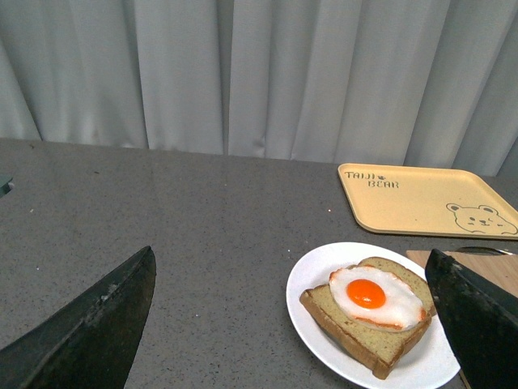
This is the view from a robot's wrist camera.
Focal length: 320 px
Quick one: left or right to line the gripper up with the egg slice?
Answer: right
are the fingers sitting to the right of the plate at (414, 373)? (yes/no)
Answer: No
